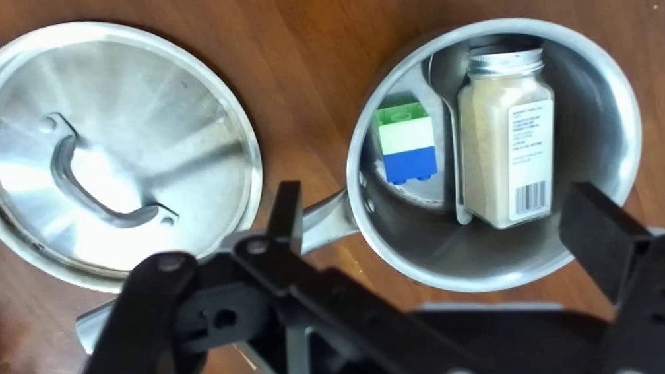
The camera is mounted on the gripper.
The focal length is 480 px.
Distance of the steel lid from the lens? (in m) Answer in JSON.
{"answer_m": 0.328}

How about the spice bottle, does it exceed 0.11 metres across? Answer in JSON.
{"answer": false}

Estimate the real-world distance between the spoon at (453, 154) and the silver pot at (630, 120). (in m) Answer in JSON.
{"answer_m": 0.101}

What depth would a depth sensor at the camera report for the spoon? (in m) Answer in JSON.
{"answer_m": 0.311}

